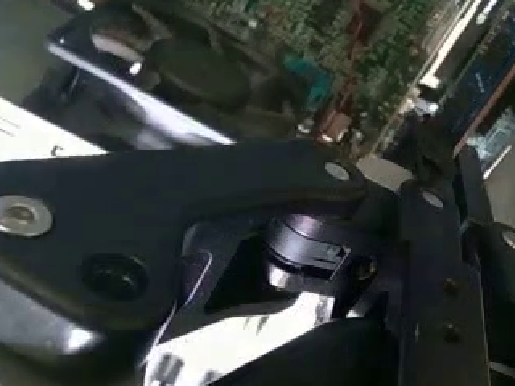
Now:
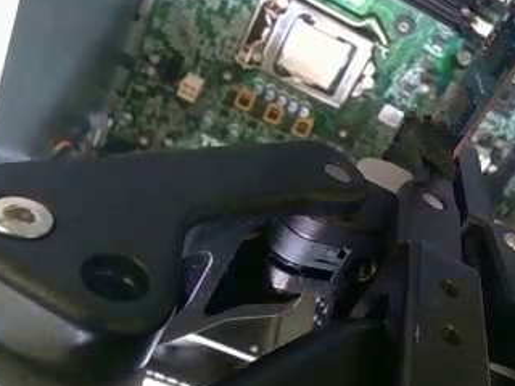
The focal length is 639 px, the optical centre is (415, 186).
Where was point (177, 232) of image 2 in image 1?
on the gripper
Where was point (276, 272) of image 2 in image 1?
on the gripper
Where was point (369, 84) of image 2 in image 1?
out of view
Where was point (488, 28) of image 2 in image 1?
out of view
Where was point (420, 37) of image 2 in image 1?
out of view
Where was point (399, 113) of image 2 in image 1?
out of view
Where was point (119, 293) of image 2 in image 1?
on the gripper
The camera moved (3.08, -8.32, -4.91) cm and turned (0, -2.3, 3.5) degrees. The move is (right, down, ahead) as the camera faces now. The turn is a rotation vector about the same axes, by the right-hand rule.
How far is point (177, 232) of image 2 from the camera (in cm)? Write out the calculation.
In image 1: it moves with the camera, so can't triangulate
Estimated depth ≈ 7.8 cm
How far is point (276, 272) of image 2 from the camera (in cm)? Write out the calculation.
In image 1: it moves with the camera, so can't triangulate
Estimated depth ≈ 10.7 cm
